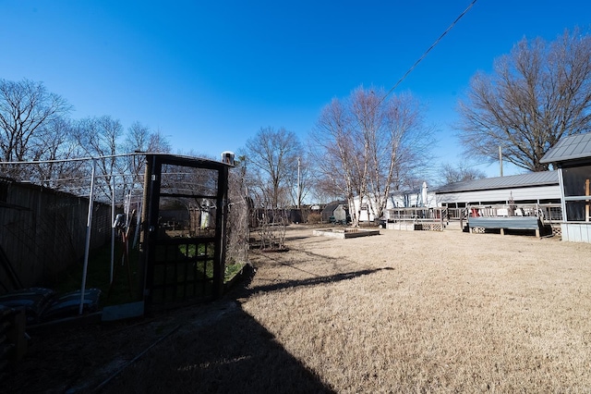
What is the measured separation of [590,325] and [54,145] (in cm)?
3012

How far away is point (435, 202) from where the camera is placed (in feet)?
71.6

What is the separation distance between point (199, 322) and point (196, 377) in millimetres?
1208

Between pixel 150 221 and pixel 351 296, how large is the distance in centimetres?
310

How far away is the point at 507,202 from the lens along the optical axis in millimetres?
17281

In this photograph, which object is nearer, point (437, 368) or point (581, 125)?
point (437, 368)

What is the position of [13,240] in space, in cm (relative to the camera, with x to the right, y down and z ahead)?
(-432, 66, 402)

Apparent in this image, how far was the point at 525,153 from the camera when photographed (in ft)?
72.2

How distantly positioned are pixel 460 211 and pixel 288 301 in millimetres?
14756

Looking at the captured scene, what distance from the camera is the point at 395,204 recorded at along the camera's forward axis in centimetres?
2653

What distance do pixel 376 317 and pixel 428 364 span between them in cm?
101

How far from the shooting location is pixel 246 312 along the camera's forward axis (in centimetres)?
350

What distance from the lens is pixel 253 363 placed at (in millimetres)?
2277

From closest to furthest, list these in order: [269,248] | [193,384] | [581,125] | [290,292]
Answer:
[193,384] < [290,292] < [269,248] < [581,125]

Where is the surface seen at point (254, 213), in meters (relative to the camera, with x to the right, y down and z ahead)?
(-1.42, 0.56, 9.08)

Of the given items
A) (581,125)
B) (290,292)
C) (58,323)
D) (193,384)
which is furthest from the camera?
(581,125)

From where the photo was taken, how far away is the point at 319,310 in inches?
137

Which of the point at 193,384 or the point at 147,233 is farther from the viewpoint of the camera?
the point at 147,233

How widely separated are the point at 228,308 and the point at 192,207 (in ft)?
22.7

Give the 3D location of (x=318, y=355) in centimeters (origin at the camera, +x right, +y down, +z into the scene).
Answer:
(21, 144, 239)

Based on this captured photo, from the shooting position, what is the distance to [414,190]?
80.9 ft

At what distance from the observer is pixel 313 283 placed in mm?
4848
